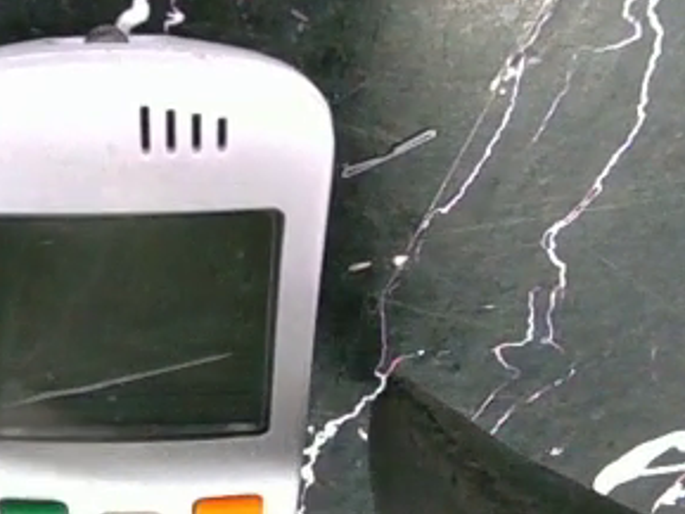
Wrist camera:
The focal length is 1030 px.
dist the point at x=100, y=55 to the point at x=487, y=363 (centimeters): 8
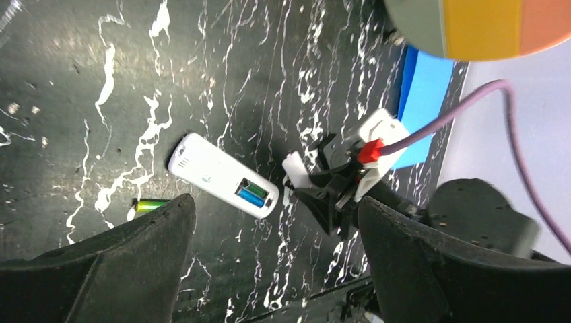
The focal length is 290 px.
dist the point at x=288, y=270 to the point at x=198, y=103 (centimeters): 28
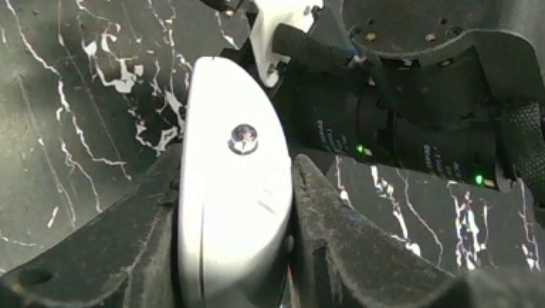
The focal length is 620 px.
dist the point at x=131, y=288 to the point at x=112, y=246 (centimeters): 2
